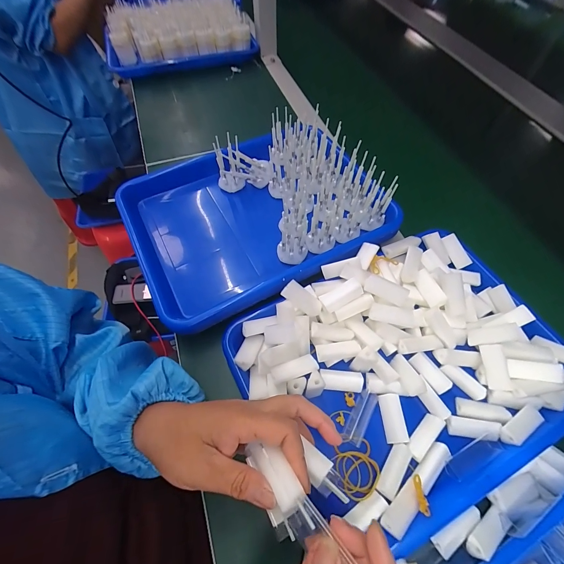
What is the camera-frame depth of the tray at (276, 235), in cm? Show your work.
Edge pixels: (153, 298), (396, 178)
Physical size across the view ≈ 37.0 cm
Size in the image = √((396 − 153)² + (298 − 178)²) = 271 px
Focal length ≈ 290 px
Distance = focal length × physical size ÷ size in the image = 290 × 37.0 ÷ 271 = 39.6 cm
